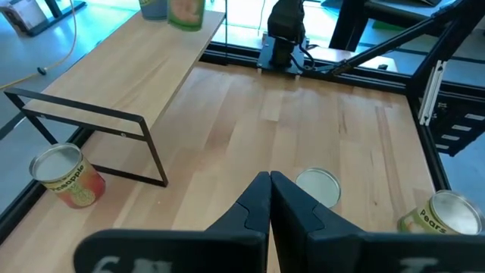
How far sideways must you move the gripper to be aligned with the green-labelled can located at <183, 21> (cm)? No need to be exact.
left 13 cm
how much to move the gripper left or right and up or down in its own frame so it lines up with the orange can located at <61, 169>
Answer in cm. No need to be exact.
left 28 cm, then down 11 cm
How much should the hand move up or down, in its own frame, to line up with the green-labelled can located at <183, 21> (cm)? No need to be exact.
up 11 cm
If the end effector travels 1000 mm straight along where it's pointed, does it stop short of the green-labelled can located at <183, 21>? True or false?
false
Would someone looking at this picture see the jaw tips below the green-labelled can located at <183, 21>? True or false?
true
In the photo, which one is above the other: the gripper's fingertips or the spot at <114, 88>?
the spot at <114, 88>
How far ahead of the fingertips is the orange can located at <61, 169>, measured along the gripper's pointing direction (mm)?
about 222 mm
